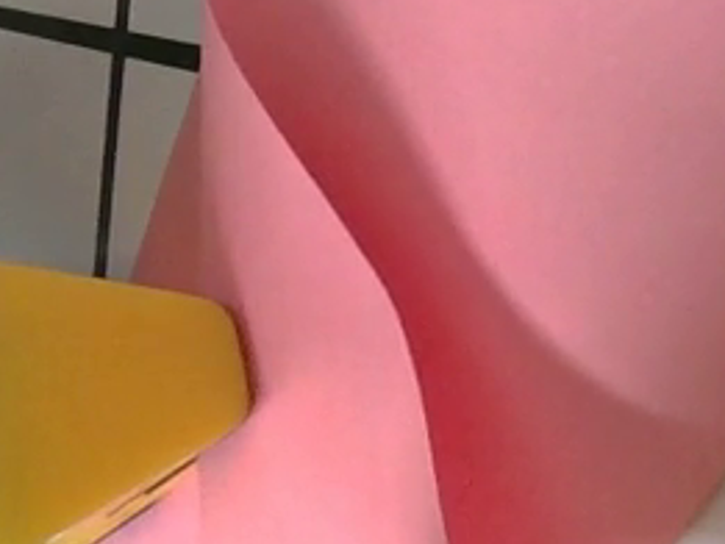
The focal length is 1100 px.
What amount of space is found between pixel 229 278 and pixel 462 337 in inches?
1.36

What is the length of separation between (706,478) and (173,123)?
9.5 centimetres

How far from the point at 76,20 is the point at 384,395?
9.4 cm

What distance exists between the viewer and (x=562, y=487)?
11.7 centimetres

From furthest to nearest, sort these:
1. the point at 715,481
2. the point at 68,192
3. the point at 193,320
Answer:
the point at 68,192, the point at 193,320, the point at 715,481

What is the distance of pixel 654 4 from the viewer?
0.350 ft

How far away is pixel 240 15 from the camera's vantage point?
0.151m

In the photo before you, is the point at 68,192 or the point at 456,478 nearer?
the point at 456,478

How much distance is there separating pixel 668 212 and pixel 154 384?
57 millimetres

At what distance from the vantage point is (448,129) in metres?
0.126

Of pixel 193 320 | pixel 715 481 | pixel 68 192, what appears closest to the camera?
pixel 715 481

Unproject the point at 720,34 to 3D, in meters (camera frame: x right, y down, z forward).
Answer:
(0.033, -0.022, 0.102)

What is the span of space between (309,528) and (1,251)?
0.328 ft

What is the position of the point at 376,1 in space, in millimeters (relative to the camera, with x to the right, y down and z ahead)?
(2, -33, 132)

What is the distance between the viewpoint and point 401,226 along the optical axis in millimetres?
132

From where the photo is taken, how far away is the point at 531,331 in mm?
119

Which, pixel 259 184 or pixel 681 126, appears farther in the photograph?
pixel 259 184

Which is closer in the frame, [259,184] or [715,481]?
[715,481]

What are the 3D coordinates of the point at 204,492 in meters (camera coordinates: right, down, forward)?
(-0.021, 0.030, 0.148)

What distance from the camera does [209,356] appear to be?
129mm

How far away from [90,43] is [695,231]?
0.368 ft

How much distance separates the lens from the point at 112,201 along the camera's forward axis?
0.178m

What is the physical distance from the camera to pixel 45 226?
194 mm
